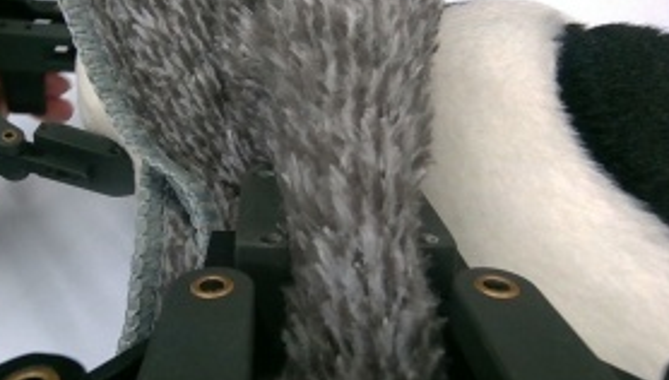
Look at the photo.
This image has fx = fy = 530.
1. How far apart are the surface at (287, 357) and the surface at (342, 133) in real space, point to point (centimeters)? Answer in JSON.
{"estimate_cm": 3.4}
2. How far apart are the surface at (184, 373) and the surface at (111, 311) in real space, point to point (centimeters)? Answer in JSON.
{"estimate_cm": 22.1}
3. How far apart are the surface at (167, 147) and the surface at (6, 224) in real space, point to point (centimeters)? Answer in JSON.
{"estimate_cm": 23.9}
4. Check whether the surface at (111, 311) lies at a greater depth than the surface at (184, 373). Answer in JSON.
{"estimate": true}
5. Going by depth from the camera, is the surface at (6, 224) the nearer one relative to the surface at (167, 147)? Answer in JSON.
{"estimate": false}
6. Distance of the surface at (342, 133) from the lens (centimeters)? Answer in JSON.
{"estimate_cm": 8.0}
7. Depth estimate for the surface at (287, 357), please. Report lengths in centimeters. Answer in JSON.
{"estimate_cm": 7.7}
